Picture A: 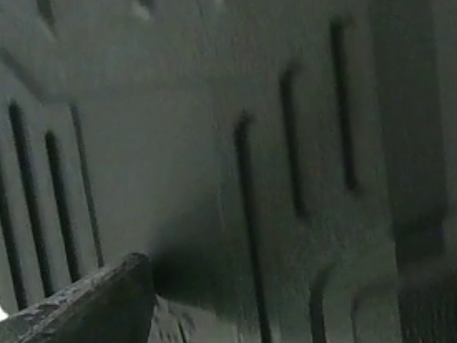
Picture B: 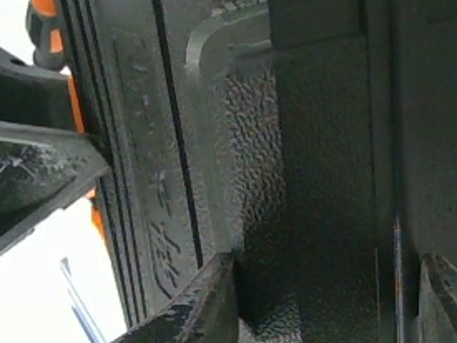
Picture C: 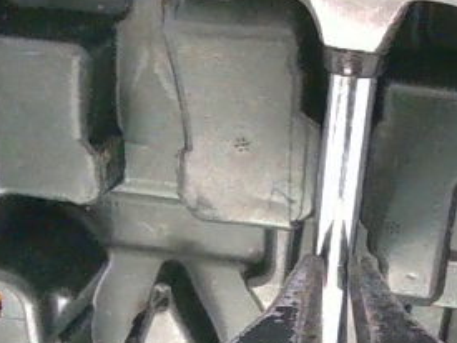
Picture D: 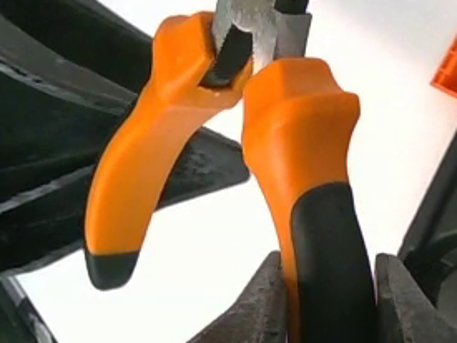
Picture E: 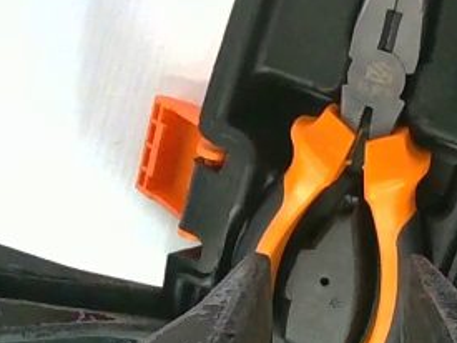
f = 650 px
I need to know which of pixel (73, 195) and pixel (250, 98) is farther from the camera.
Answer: I think pixel (73, 195).
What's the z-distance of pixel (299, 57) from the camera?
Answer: 0.187 meters from the camera.
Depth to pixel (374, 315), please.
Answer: Roughly 0.193 meters.
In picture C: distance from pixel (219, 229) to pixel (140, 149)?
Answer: Straight line: 0.032 meters.
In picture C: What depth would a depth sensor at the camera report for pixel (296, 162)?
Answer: Close to 0.147 meters.
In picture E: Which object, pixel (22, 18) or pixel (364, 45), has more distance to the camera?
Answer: pixel (22, 18)
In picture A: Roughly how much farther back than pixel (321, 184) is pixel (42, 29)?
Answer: by 0.044 meters
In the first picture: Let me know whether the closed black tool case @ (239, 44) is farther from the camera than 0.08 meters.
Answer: Yes
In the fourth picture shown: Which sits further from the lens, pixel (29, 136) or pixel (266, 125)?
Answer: My answer is pixel (29, 136).
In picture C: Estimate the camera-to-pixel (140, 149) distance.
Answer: Somewhere near 0.171 meters.
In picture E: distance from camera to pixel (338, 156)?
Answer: Maybe 0.182 meters.
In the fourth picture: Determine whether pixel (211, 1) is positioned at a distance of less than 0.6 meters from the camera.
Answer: Yes
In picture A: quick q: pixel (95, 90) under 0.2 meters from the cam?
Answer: Yes
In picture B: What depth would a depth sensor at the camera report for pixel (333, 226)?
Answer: Its depth is about 0.131 meters.
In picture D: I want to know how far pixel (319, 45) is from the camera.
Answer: About 0.345 meters.
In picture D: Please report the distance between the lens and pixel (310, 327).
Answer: Close to 0.111 meters.
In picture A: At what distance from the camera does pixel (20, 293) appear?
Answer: 0.193 meters or so.
